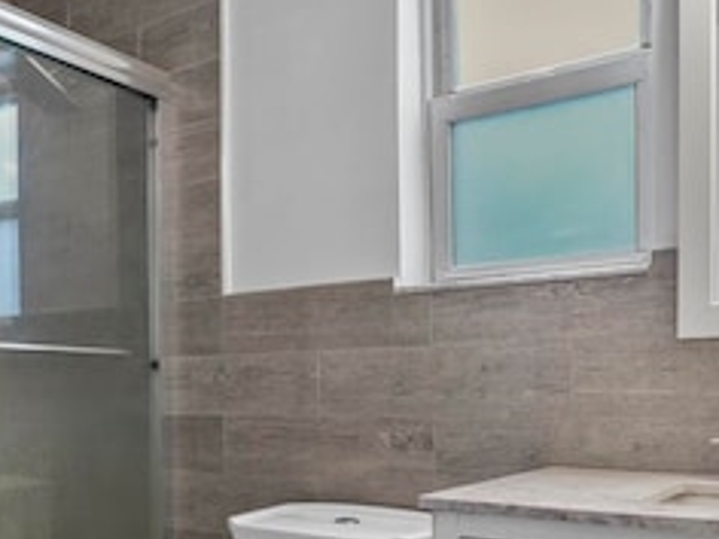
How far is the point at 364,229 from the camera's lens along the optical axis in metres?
1.91

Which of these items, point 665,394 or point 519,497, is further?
point 665,394

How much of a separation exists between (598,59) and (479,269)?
495mm

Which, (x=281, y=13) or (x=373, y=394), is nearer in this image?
(x=373, y=394)

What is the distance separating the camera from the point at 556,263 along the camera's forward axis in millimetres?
1676

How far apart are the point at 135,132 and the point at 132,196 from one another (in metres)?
0.17

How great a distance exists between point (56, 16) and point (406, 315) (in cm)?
161

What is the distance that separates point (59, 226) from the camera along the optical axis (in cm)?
204

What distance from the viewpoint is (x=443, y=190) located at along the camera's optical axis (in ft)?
6.25

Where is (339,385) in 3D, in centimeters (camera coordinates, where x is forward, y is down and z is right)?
(187, 28, -4)

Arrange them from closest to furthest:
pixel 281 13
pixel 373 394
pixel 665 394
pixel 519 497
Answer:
pixel 519 497 < pixel 665 394 < pixel 373 394 < pixel 281 13

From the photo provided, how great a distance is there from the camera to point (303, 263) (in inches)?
78.5

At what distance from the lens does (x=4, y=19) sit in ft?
6.38

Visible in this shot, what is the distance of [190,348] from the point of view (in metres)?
2.18

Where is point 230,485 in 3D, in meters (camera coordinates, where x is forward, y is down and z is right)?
(2.03, 0.57, -0.34)

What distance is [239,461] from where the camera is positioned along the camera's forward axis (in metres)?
2.02

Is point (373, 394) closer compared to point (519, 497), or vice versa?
point (519, 497)

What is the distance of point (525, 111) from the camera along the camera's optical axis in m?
1.84

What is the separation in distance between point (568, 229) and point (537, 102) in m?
0.30

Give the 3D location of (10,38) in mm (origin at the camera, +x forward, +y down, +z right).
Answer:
(1981, -515, -803)

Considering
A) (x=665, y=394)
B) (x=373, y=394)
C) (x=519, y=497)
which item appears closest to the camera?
(x=519, y=497)

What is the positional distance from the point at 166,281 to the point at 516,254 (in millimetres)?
997

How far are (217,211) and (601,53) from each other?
102 centimetres
